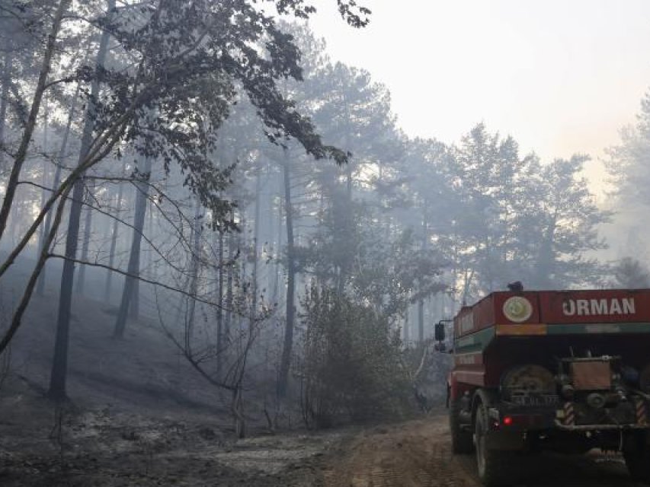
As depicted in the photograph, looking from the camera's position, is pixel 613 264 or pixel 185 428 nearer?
pixel 185 428

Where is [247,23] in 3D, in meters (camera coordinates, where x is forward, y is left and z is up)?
(9.89, 1.41, 3.98)

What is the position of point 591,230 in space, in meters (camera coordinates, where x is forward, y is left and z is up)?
(68.97, -32.83, 1.55)

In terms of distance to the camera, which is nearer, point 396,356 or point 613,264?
point 396,356

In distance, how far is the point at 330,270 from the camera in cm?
3133

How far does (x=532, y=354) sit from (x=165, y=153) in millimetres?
6638

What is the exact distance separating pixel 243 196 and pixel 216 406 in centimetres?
1479

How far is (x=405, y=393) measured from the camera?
1956cm

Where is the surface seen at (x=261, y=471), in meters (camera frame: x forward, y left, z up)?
(9.83, 1.14, -4.10)

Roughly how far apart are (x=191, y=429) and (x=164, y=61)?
11205 mm

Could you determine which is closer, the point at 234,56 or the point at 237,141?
the point at 234,56

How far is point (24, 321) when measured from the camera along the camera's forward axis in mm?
25467

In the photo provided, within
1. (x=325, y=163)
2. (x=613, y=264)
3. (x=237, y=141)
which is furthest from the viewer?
(x=613, y=264)

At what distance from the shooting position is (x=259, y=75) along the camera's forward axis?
395 inches

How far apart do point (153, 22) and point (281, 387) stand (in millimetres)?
19560

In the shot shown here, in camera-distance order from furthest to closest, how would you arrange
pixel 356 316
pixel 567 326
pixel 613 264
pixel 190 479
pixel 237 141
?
1. pixel 613 264
2. pixel 237 141
3. pixel 356 316
4. pixel 190 479
5. pixel 567 326

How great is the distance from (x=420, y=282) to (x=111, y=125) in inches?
1136

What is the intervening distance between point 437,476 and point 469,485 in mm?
821

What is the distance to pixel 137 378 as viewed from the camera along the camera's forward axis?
22.6 m

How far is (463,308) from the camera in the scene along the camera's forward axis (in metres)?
9.53

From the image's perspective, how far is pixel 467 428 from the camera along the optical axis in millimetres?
9204

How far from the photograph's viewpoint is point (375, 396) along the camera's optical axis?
17666 millimetres

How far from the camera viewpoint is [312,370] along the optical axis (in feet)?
56.0
